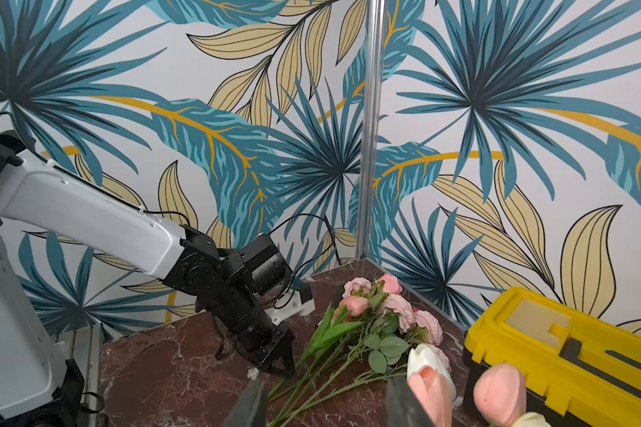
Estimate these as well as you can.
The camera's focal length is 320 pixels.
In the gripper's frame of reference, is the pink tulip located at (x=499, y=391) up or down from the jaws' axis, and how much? down 12.2 centimeters
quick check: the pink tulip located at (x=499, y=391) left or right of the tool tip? right
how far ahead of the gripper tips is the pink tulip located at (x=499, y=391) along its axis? 8.9 centimeters
